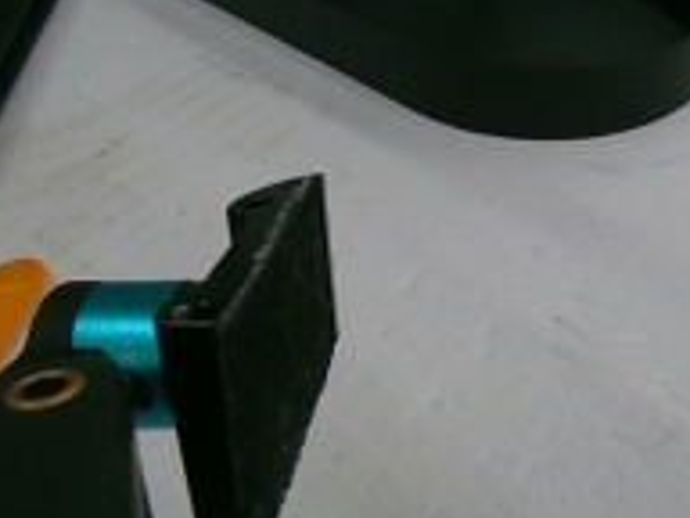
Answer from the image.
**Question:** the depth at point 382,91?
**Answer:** ~0.298 meters.

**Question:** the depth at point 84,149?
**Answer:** ~0.293 meters.

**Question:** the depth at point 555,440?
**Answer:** ~0.185 meters.

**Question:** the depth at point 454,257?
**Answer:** ~0.234 meters.

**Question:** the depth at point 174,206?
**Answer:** ~0.264 meters.

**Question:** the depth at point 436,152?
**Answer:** ~0.271 meters.

